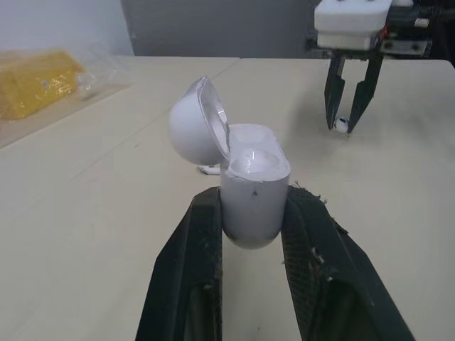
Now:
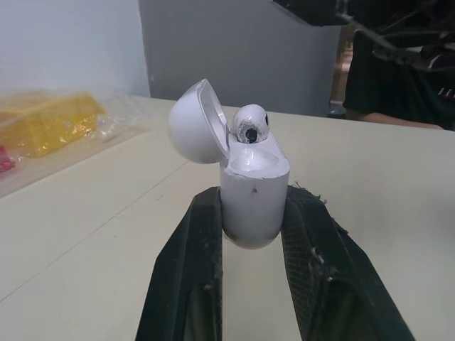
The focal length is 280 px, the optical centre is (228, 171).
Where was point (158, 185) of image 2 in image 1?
[139, 139]
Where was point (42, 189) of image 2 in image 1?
[21, 147]
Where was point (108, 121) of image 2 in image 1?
[86, 78]
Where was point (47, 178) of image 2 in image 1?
[26, 137]
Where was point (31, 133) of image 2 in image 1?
[4, 91]
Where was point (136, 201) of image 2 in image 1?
[116, 155]
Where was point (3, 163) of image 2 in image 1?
out of view
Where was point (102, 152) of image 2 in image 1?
[82, 110]
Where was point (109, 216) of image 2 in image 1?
[90, 170]
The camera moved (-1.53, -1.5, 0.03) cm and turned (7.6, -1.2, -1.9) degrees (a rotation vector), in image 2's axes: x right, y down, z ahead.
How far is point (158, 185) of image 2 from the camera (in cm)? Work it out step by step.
Same point in image 1: (139, 139)
Lens distortion: small
With the camera's turn undone = (139, 139) rotated by (-7.6, 1.2, 1.9) degrees = (146, 174)
Parallax in x = 146 - 158 = -12 px
Pixels from centre = 146 - 228 = -82 px
Depth = (focal length * move right - pixels from centre * move ahead) / parallax = (280 * (-1.53) - (-82) * 0.03) / (-12) = (-428.4 - (-2.46)) / (-12) = -425.94 / (-12) = 35.5 cm
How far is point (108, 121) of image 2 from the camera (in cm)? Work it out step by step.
Same point in image 1: (86, 78)
Lens distortion: small
With the camera's turn undone = (86, 78) rotated by (-7.6, 1.2, 1.9) degrees = (100, 114)
Parallax in x = 100 - 108 = -8 px, too small to triangulate
Depth by eye ≈ 54.3 cm
